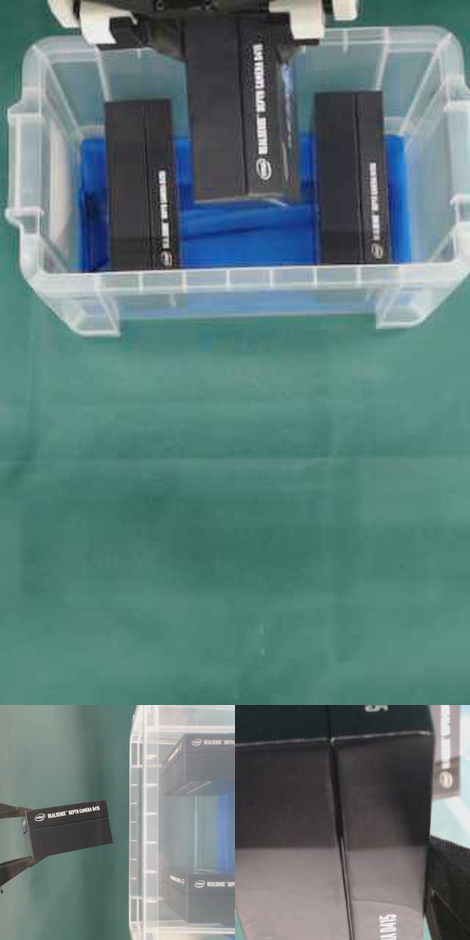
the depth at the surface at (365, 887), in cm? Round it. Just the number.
15
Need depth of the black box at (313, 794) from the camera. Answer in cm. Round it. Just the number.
12
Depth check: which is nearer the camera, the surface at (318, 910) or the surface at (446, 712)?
surface at (318, 910)
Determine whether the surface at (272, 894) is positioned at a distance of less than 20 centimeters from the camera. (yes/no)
yes
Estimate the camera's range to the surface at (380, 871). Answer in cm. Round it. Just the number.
14
